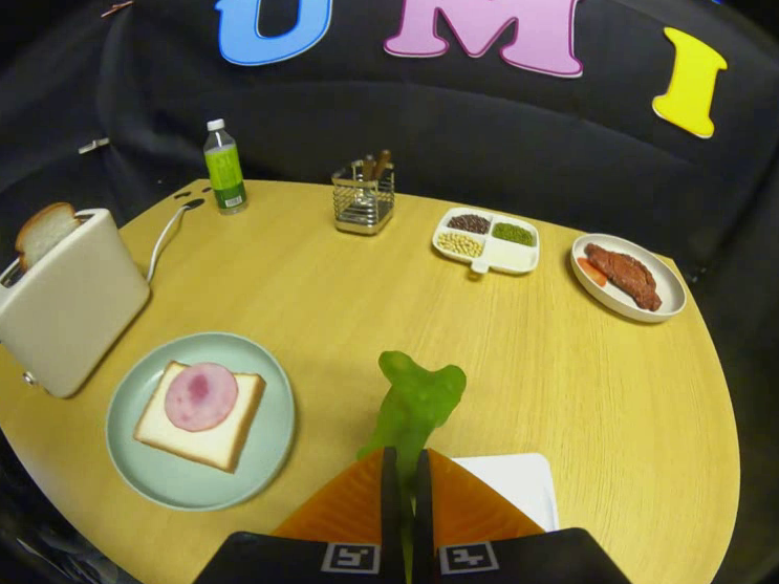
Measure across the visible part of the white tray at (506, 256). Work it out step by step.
Actual size ~ 16.7 cm
Opposite edges: (434, 230), (539, 254)
Size in the image = sqrt((539 - 434)**2 + (254 - 230)**2) = 108 px
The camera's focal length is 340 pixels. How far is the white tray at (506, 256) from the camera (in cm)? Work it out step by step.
Distance from the camera = focal length * actual size / size in the image = 340 * 16.7 / 108 = 52.6 cm
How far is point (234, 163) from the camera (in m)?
0.522
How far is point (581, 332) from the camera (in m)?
0.391
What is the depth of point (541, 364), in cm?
35.1
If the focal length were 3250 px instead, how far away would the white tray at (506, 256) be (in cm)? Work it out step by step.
Distance from the camera = focal length * actual size / size in the image = 3250 * 16.7 / 108 = 502.5 cm
